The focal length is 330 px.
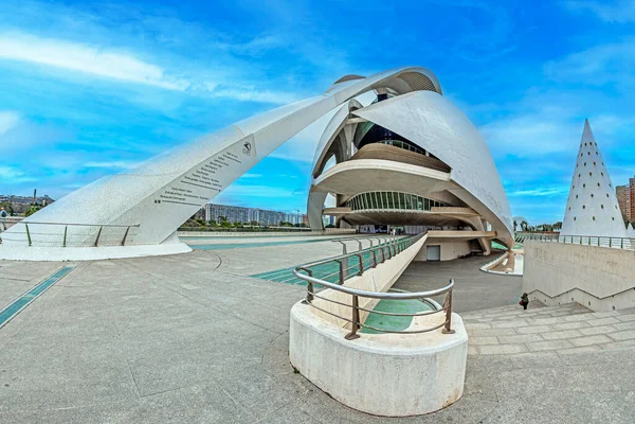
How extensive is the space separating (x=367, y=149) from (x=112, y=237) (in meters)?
26.8

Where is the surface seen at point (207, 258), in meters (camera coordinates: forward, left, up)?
(9.64, 3.22, -1.35)

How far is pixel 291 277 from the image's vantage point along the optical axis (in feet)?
22.5

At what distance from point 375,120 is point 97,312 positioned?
1065 inches

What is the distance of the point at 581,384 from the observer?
2.67 meters

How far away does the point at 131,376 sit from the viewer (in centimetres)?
261

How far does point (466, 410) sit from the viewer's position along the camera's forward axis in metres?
2.32

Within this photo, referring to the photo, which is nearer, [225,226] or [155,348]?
[155,348]

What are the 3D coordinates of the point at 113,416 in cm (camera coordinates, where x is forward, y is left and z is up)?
(211, 131, -131)

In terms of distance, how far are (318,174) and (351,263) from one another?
33.3 metres

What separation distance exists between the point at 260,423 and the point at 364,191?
33.3m

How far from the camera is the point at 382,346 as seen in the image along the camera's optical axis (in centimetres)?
232

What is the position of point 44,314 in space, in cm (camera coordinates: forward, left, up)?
(408, 339, -127)

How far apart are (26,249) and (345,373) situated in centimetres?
1018

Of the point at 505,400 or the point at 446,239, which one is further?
the point at 446,239

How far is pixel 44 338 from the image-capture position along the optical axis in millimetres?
3314

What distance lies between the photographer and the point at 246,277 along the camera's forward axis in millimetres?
6773

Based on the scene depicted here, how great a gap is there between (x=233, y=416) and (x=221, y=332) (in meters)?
1.56

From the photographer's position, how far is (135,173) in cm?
1092

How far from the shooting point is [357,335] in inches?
99.7

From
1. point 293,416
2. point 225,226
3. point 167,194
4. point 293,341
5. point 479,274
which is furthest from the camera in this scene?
point 225,226

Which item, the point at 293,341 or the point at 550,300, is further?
the point at 550,300

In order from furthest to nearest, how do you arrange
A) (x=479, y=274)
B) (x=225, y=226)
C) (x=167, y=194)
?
(x=225, y=226) > (x=479, y=274) > (x=167, y=194)
